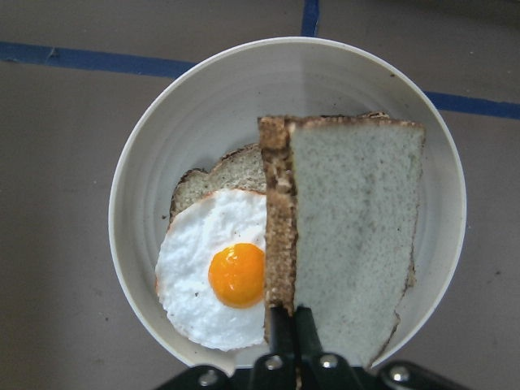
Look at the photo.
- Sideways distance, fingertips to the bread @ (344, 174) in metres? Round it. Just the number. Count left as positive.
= -0.02
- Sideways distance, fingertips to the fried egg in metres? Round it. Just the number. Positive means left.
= 0.04
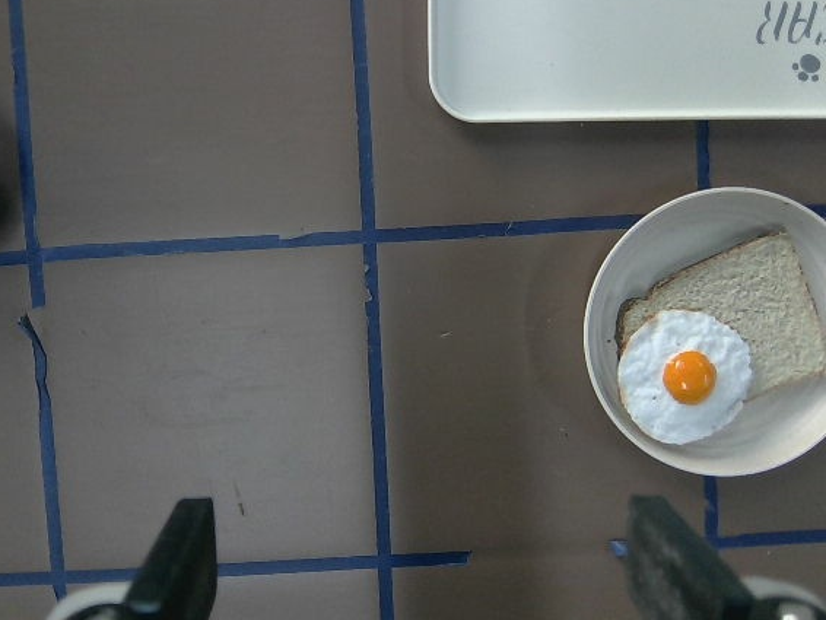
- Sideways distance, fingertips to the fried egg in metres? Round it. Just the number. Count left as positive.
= -0.20
